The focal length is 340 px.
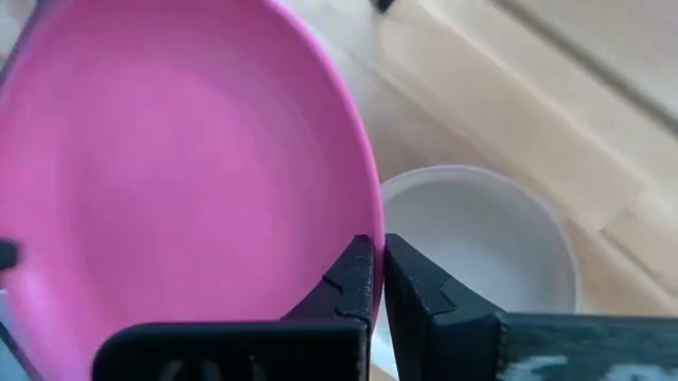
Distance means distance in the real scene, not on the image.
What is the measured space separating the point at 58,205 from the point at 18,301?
0.159ft

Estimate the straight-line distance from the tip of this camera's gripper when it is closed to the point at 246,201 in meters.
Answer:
0.065

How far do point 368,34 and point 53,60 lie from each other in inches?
8.92

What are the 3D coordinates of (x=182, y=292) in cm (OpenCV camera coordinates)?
(-7.5, 4.6, 15.7)

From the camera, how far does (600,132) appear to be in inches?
10.11

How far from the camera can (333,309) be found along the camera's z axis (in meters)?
0.062

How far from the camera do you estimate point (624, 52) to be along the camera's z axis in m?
0.250

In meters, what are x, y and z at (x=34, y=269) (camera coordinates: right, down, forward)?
(-0.151, 0.038, 0.165)

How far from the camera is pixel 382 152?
302mm

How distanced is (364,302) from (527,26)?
0.286 m

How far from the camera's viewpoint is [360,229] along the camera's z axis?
0.118 metres

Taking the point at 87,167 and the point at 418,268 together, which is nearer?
the point at 418,268

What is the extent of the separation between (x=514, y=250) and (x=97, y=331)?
0.920 ft

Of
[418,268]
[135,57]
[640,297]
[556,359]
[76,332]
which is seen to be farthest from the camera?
[640,297]

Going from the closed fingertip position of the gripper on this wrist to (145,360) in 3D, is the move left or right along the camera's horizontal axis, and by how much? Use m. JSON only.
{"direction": "left", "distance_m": 0.032}

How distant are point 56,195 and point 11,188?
0.72 inches

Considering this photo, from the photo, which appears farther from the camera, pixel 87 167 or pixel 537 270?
pixel 537 270

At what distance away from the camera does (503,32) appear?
271mm

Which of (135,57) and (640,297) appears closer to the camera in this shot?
(135,57)

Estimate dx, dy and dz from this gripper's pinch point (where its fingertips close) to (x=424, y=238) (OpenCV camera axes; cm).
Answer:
(5.6, 2.2, 18.6)

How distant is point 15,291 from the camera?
6.38 inches

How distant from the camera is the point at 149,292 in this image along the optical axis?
161mm

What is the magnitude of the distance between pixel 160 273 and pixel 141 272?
0.035 ft

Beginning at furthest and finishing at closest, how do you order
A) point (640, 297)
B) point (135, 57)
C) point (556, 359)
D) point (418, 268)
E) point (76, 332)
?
point (640, 297) > point (76, 332) > point (135, 57) > point (418, 268) > point (556, 359)

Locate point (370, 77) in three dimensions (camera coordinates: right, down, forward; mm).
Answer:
(21, -100, 301)

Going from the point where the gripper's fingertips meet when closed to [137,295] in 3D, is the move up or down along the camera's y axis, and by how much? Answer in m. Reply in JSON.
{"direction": "down", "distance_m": 0.031}

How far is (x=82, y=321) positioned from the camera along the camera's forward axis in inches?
6.59
